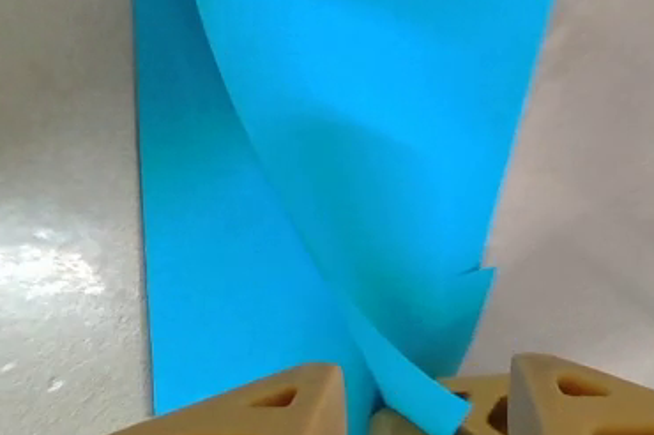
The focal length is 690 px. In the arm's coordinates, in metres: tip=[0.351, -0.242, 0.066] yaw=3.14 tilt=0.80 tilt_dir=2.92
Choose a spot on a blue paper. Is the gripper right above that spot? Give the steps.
Blue paper: at (338, 46)
Where the gripper would land: (222, 211)
Gap right in the image ≈ 0.027 m
Gap up in the image ≈ 0.024 m
Image right, in the arm's axes = (cos(yaw), sin(yaw)) = (cos(3.14), sin(3.14)) = (-1.000, 0.002)
Image up, in the arm's axes = (-sin(yaw), cos(yaw)) = (-0.002, -1.000)
Move = gap right · image right + gap up · image up = 0.027 · (-1.000, 0.002) + 0.024 · (-0.002, -1.000) = (-0.027, -0.024) m
Target = tip + move = (0.351, -0.242) + (-0.027, -0.024) = (0.324, -0.266) m
Length of the move = √((-0.027)² + (-0.024)²) = 0.036 m
Lined up (within 0.02 m)? 0.036 ≥ 0.02, so no
